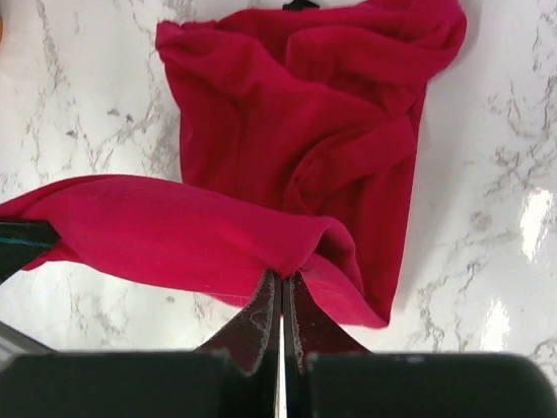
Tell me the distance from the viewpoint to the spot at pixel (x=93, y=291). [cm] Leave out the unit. 44.0
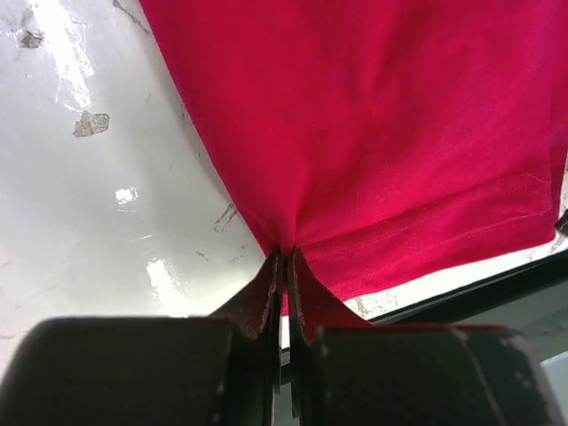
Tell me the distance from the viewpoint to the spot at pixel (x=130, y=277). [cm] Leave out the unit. 13.6
